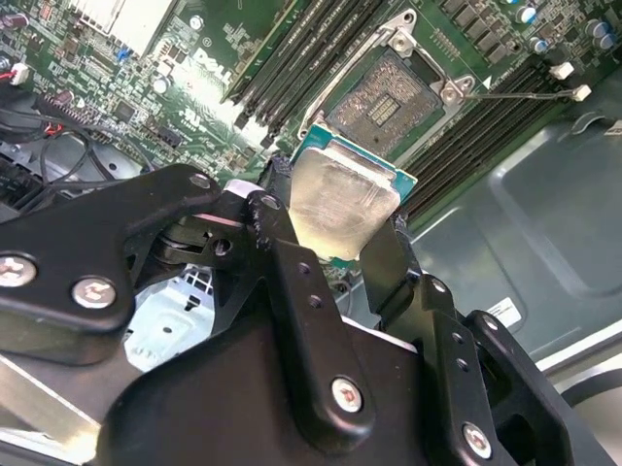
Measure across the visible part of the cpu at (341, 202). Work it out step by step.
Actual size ≈ 4.0 cm
Endpoints: (292, 174), (381, 225)
Size in the image = √((381 - 292)² + (225 - 174)²) = 103 px
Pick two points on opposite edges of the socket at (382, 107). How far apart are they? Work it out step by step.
Actual size ≈ 4.8 cm
Endpoints: (357, 83), (408, 132)
Size in the image = √((408 - 357)² + (132 - 83)²) = 71 px
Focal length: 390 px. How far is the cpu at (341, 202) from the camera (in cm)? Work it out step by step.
Depth = focal length · actual size / size in the image = 390 · 4.0 / 103 = 15.1 cm
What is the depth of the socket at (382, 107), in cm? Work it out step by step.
Depth = focal length · actual size / size in the image = 390 · 4.8 / 71 = 26.4 cm
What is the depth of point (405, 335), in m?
0.105
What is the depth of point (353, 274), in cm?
33.5
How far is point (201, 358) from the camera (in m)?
0.064
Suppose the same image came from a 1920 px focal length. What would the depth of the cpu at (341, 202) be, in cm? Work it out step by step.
Depth = focal length · actual size / size in the image = 1920 · 4.0 / 103 = 74.6 cm
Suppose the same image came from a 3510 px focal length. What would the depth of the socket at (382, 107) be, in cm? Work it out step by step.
Depth = focal length · actual size / size in the image = 3510 · 4.8 / 71 = 237.3 cm
